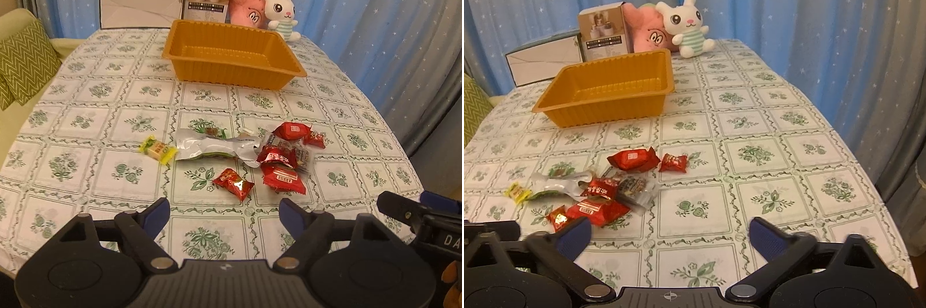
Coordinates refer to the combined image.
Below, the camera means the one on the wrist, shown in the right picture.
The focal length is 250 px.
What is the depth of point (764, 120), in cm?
42.1
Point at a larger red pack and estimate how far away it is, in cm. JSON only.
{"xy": [634, 159], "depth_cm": 32.9}
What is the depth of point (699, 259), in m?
0.247
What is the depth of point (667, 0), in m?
0.756
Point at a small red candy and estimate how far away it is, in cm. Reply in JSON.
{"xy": [673, 163], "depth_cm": 34.0}
